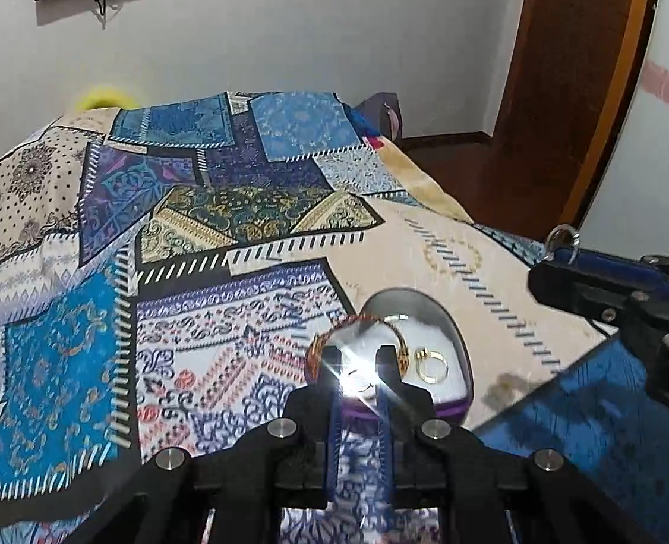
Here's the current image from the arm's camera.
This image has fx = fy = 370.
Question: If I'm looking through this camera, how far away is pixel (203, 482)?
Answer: 6.7 cm

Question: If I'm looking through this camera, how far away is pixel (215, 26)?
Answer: 107.0 cm

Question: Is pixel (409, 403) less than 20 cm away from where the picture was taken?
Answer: yep

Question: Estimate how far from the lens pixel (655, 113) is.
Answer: 68.4 cm

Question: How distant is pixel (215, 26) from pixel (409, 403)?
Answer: 142.7 cm

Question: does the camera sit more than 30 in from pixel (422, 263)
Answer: nope

